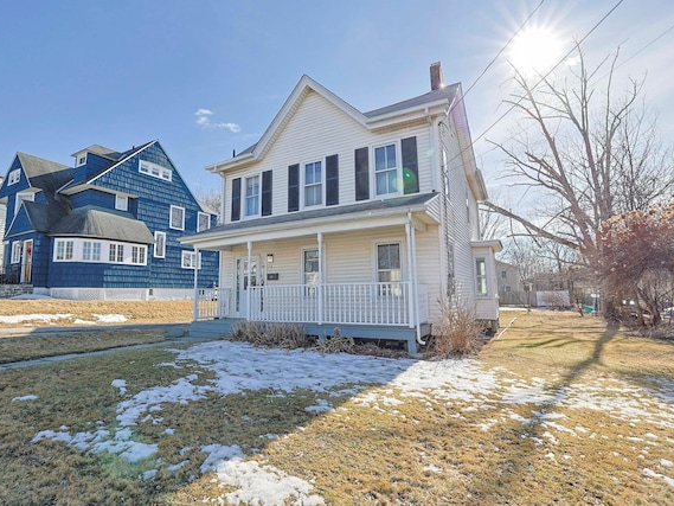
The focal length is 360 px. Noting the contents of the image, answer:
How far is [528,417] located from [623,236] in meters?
12.1

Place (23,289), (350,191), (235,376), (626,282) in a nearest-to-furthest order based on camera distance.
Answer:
(235,376)
(350,191)
(626,282)
(23,289)

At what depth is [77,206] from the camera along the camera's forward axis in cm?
2155

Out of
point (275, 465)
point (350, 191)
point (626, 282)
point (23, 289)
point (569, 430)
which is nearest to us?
point (275, 465)

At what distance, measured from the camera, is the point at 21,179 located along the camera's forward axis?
877 inches

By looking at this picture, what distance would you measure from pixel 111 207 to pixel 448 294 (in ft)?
69.3

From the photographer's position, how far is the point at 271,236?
34.9 feet

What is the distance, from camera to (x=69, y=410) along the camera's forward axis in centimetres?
434

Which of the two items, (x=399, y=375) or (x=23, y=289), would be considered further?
(x=23, y=289)

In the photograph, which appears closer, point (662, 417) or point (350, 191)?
point (662, 417)

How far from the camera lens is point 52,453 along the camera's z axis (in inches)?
132

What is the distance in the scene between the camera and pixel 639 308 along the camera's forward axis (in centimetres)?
1534

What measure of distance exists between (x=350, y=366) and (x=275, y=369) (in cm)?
150

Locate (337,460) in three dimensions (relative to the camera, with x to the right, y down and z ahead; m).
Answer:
(0.00, 1.92, 3.29)

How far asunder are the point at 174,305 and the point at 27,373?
48.2 feet

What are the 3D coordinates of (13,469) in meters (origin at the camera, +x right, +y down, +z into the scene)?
(-2.87, 1.93, 3.05)

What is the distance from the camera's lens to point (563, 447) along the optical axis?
3710mm

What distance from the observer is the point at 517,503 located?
2759 millimetres

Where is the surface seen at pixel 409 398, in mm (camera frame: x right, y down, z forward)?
(1023, 2078, 5107)

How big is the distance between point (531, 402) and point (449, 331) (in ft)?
11.9

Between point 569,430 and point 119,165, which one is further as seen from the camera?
point 119,165

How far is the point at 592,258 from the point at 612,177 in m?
8.53

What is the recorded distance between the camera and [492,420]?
4.39 metres
